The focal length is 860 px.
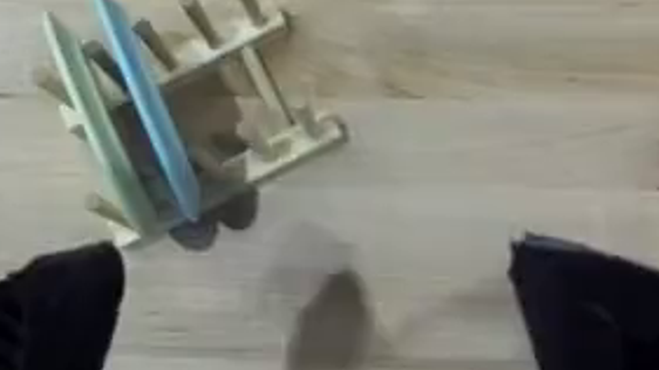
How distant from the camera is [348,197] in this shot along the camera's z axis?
0.437m

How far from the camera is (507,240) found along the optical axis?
0.426 meters

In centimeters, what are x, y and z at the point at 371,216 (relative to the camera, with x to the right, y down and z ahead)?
(2.1, 1.6, 43.5)

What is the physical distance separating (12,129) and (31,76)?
31 millimetres

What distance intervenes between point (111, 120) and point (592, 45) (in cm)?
24.5

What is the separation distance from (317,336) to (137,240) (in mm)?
103

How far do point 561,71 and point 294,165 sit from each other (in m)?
0.144

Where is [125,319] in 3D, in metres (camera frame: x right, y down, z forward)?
(-0.105, 0.069, 0.437)

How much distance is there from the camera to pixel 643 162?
42.7cm

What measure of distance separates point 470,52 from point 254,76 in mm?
112

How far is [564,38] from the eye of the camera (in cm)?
44.2

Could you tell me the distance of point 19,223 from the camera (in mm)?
451

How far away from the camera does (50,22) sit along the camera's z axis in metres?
0.350

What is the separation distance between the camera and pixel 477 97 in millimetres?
441

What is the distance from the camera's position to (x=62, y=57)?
13.24 inches

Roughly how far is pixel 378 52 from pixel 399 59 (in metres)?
0.012

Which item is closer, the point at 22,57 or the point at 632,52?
the point at 632,52

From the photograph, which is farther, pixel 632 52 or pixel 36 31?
pixel 36 31

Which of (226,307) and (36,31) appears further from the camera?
(36,31)

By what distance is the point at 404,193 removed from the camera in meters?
0.435

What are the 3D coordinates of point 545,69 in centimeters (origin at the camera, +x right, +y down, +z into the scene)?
(10.9, -5.9, 44.0)
